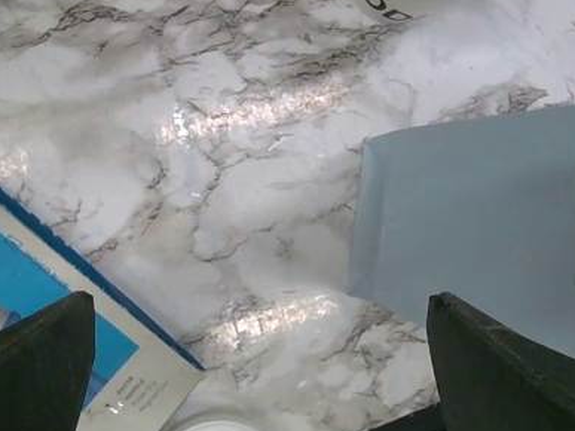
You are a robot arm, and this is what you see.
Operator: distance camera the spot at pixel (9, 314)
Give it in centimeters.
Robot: 30.1 centimeters
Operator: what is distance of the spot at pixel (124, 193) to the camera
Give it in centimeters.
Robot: 35.0 centimeters
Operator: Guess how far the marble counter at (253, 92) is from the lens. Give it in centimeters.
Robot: 37.9 centimeters
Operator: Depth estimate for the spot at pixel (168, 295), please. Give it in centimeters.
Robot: 35.9 centimeters
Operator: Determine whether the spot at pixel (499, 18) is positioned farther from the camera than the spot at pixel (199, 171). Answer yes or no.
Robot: Yes
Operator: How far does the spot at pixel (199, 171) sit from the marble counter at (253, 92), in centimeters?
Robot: 6.3 centimeters
